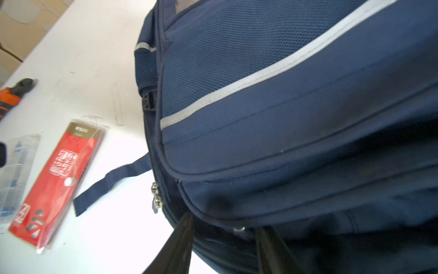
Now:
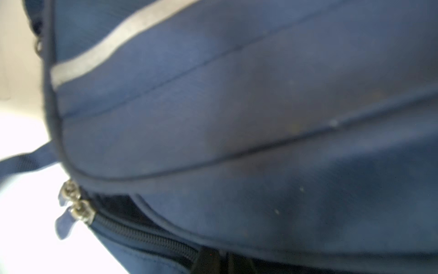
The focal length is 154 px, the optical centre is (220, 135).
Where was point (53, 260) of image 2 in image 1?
[146, 225]
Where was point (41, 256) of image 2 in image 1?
[140, 221]
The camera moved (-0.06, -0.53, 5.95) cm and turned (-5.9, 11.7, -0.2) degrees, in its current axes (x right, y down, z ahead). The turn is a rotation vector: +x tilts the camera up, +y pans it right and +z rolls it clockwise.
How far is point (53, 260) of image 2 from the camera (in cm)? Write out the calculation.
Same point in image 1: (146, 225)
Lens distortion: small, but non-square pixels can throw off triangulation
Estimated depth ≈ 12.3 cm
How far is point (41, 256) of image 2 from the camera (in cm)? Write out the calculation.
Same point in image 1: (140, 221)
Lens distortion: small, but non-square pixels can throw off triangulation
Estimated depth ≈ 12.3 cm
